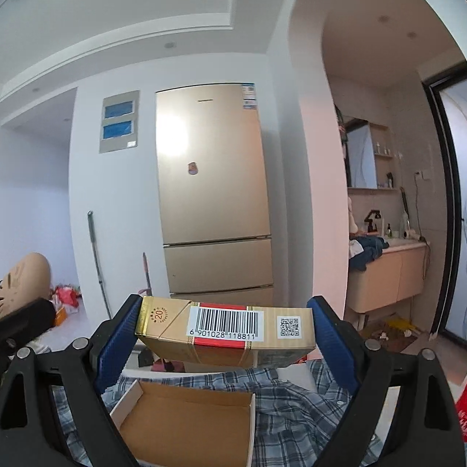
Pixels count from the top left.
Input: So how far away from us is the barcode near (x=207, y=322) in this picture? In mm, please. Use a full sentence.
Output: The barcode near (x=207, y=322) appears at a camera distance of 99 mm.
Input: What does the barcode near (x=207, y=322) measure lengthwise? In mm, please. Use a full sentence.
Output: Measured end to end, the barcode near (x=207, y=322) is approximately 35 mm.
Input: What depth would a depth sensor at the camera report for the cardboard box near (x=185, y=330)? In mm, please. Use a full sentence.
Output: The distance from the camera to the cardboard box near (x=185, y=330) is 96 mm.
